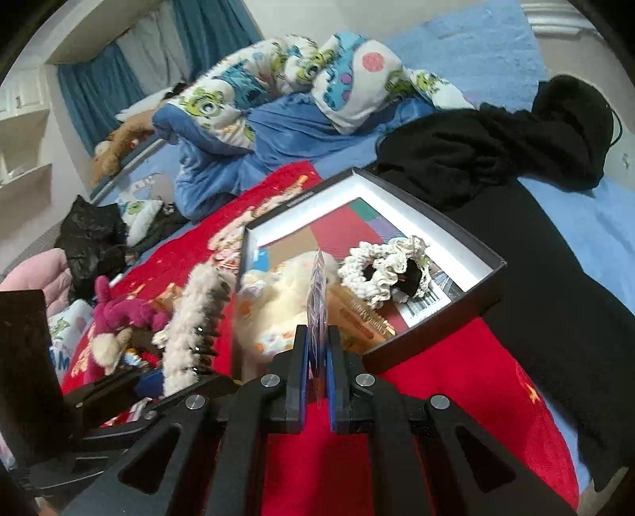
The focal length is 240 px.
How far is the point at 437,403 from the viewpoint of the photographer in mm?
63

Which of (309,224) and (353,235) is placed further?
(309,224)

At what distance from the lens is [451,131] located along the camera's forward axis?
0.255m

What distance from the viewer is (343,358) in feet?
0.301

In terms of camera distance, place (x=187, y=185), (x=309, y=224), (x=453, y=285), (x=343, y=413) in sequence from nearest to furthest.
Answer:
(x=343, y=413) → (x=453, y=285) → (x=309, y=224) → (x=187, y=185)

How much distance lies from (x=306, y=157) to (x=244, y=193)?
249 millimetres

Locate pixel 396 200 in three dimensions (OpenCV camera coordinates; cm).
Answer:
(9.8, -8.4, 27.9)

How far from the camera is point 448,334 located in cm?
15.1

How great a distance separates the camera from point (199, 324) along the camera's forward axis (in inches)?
5.24

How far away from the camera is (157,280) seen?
22.33 inches

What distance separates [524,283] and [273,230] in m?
0.352

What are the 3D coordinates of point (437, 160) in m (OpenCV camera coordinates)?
(0.146, -0.130, 0.247)

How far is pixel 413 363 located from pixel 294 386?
0.365ft

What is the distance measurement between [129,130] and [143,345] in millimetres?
1413

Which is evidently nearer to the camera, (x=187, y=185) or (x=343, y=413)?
(x=343, y=413)

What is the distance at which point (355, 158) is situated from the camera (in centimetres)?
59.5

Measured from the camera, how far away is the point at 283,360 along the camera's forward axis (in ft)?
0.308

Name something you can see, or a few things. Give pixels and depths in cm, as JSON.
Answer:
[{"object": "white-and-black scrunchie", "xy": [386, 270], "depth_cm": 15.7}, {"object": "box", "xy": [468, 254], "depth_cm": 17.1}, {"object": "round badge", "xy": [317, 286], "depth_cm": 12.3}]
